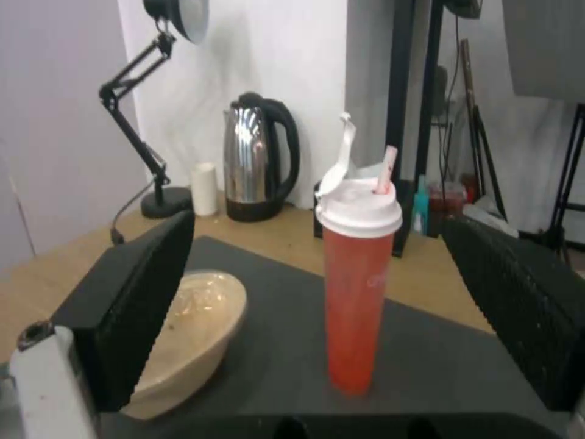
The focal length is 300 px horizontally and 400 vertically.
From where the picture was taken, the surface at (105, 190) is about 110.3 cm away.
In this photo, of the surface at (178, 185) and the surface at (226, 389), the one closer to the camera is the surface at (226, 389).
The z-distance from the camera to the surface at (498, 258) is 9.1 cm.
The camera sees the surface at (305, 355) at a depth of 41.9 cm.
